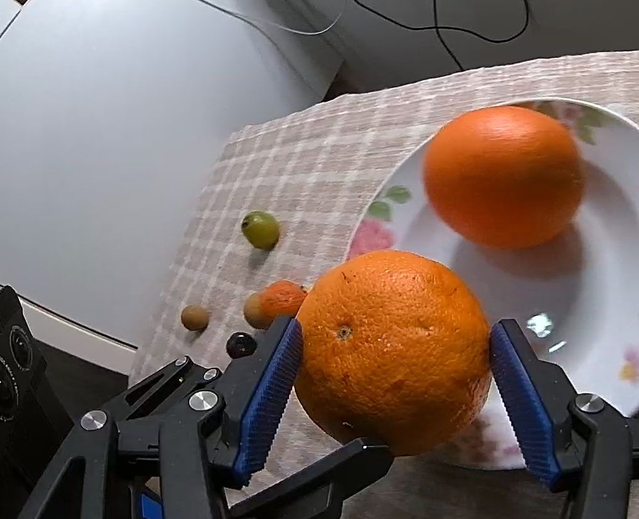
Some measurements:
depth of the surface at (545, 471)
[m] ~0.062 m
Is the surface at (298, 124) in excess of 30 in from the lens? Nope
